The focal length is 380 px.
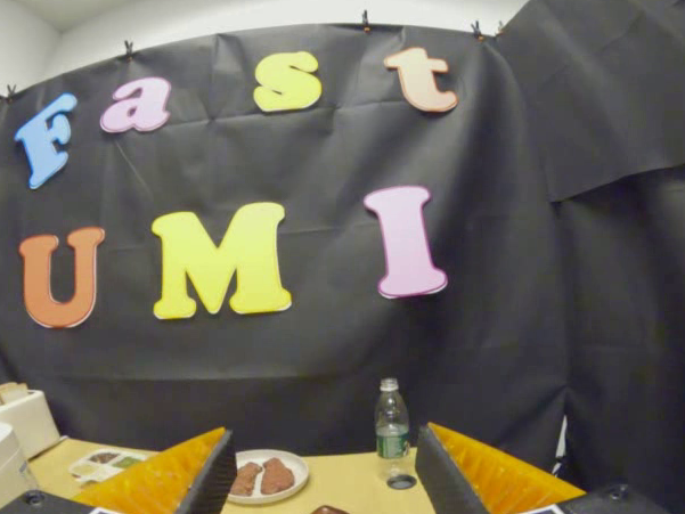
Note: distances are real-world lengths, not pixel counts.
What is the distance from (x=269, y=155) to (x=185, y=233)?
32.0 cm

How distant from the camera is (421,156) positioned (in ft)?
3.046

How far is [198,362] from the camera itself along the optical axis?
0.805 metres

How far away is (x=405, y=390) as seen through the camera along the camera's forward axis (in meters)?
0.816

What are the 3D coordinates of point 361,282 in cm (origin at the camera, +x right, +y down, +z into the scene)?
(4.6, 6.7, 86.1)

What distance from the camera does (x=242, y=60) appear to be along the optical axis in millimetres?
970

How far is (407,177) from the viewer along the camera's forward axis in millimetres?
917

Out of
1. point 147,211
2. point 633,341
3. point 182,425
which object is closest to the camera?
point 633,341

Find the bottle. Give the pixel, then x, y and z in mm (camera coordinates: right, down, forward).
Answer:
(391, 433), at (91, 350, 571)

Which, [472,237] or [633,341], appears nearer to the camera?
[633,341]

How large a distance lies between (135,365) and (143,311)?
160mm

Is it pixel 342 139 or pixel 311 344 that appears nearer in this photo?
pixel 311 344

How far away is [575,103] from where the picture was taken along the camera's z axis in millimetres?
757

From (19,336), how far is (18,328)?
0.085 feet

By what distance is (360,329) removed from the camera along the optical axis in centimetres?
83.1

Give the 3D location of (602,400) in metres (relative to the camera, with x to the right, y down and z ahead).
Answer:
(0.662, 0.381, 0.676)

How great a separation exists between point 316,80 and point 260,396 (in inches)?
39.39

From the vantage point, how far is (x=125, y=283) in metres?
0.832
